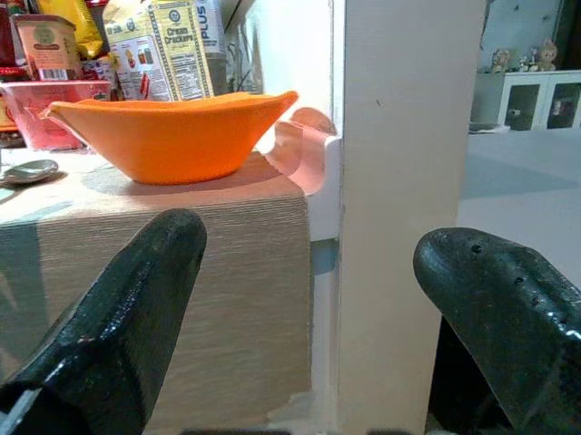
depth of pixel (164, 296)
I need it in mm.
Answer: about 75 mm
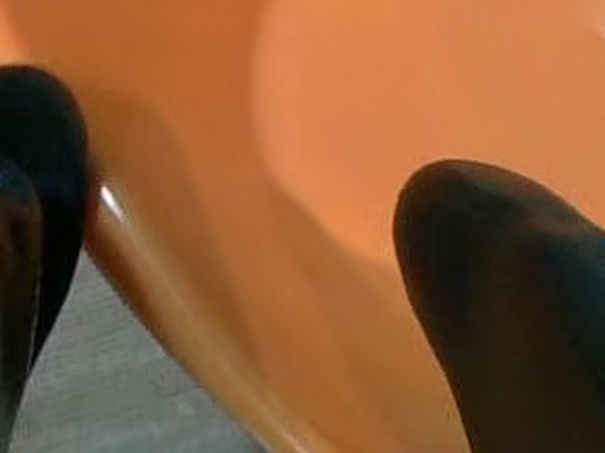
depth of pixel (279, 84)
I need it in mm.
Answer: about 173 mm
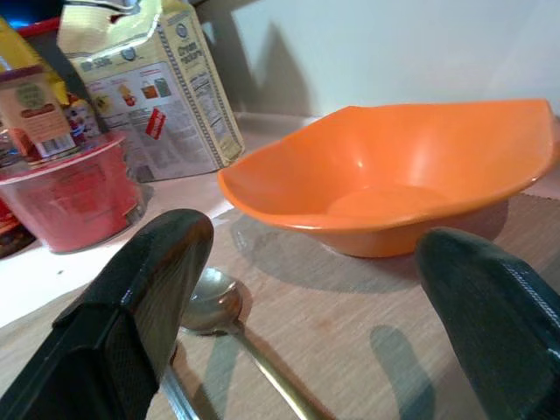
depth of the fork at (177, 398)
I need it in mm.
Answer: about 163 mm
